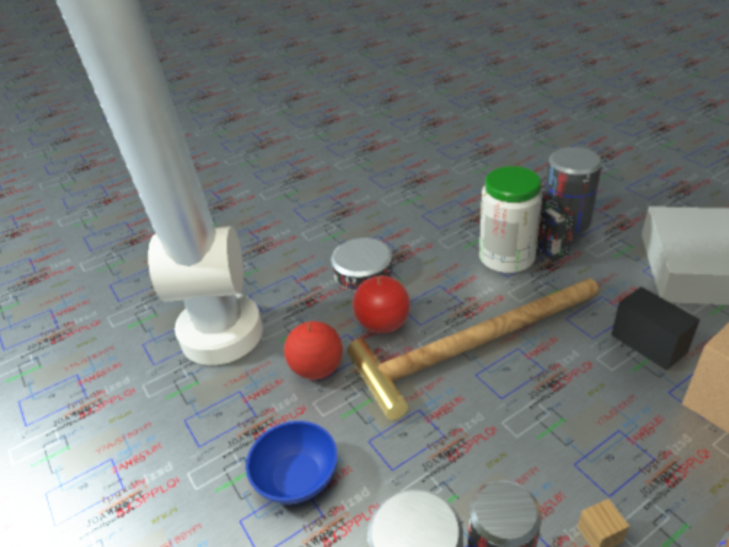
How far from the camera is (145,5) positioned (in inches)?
80.05

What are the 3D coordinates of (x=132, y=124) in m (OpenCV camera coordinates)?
(-0.209, -0.135, 0.568)

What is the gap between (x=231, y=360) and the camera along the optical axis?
2.522ft

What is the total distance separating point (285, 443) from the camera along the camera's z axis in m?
0.658

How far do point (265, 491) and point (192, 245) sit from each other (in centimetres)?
26.9

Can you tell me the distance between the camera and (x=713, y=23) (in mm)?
1525

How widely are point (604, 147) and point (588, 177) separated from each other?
29.7 cm

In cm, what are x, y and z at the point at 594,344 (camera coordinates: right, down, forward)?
(28.2, 8.7, 74.1)

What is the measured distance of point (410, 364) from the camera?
0.715 metres

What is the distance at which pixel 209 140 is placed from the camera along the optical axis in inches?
49.29

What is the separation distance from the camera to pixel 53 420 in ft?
2.391

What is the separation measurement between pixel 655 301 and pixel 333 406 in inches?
15.62

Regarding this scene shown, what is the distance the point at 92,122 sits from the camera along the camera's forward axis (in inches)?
53.60

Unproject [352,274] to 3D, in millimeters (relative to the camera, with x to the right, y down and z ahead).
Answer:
(-16, 2, 835)

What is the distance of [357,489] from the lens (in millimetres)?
621
